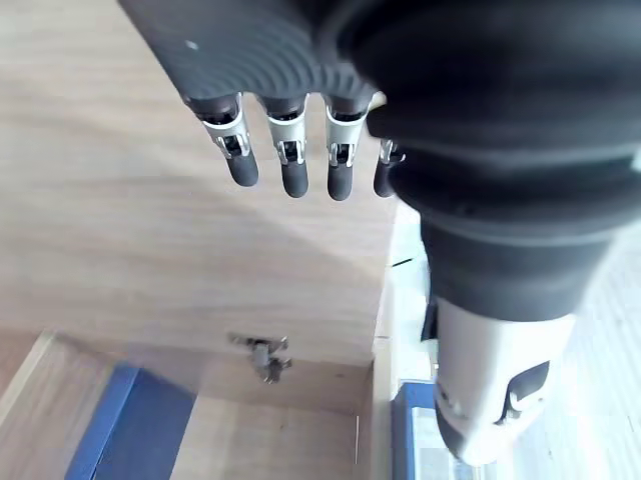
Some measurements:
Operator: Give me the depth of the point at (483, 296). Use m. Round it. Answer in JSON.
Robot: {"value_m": 0.07}
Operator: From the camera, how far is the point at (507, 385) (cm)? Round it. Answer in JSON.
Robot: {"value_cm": 7}
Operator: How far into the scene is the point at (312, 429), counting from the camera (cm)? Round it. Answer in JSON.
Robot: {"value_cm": 58}
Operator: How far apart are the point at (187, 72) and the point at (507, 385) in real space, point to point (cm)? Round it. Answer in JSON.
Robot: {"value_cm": 10}
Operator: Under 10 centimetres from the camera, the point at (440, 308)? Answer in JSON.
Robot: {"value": true}
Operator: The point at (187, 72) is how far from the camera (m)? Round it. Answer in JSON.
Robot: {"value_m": 0.06}
